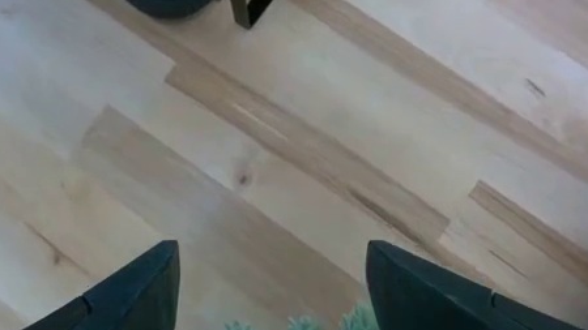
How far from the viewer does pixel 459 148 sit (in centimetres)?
25.7

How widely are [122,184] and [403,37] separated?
0.614 ft

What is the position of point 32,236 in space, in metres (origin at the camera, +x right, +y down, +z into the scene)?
(-0.157, 0.043, 0.236)

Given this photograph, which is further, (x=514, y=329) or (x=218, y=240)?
(x=218, y=240)

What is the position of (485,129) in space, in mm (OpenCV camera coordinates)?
(109, -20, 259)

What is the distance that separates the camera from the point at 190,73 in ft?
0.826

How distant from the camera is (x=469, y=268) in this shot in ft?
0.820

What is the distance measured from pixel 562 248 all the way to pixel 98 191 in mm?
269

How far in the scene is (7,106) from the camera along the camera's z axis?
243mm

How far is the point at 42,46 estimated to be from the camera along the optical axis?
0.248 meters

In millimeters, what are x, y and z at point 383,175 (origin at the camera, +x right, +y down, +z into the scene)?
(51, 6, 252)

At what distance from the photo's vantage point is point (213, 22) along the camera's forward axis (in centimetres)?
25.6

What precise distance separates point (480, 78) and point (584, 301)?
0.138 meters

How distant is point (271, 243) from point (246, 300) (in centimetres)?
3.6

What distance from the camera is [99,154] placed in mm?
243

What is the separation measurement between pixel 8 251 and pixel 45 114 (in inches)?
3.38

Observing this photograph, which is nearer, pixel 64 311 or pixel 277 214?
pixel 64 311

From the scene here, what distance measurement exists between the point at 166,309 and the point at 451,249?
20.3 centimetres

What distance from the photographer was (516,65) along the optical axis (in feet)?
0.865

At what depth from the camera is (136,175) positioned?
24.3 centimetres

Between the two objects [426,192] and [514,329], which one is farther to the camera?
[426,192]
